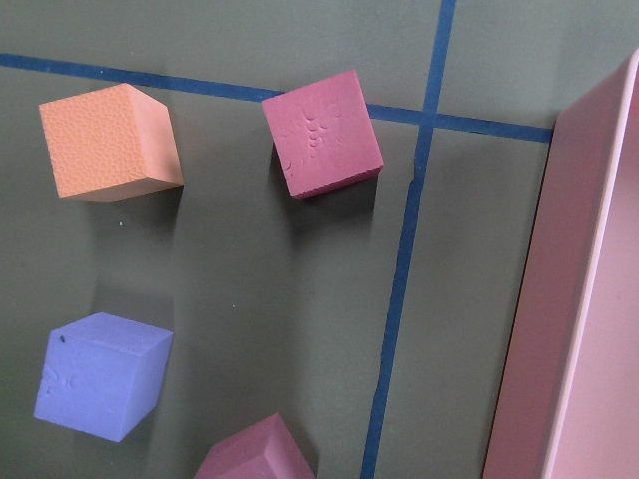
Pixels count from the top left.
What's the depth of the spot at <15, 48> in this frame?
(1) 35.0 centimeters
(2) 16.2 centimeters
(1)
The spot at <55, 419> to the spot at <15, 48>, how far?
(1) 27.4 centimeters
(2) 55.4 centimeters
(1)
the depth at the spot at <380, 96>?
(1) 7.4 centimeters
(2) 15.7 centimeters
(3) 70.6 centimeters
(4) 33.3 centimeters
(4)
Taking depth into account, what's the distance between the spot at <536, 181> and the spot at <12, 315>?
(1) 20.4 centimeters
(2) 28.9 centimeters
(3) 57.6 centimeters
(4) 40.8 centimeters
(4)
What's the spatial distance between the spot at <380, 96> and the spot at <515, 152>?
(1) 16.2 centimeters
(2) 6.7 centimeters
(3) 10.4 centimeters
(3)
20 centimeters — is the spot at <55, 419> closer than that to the camera?
(1) No
(2) Yes
(1)
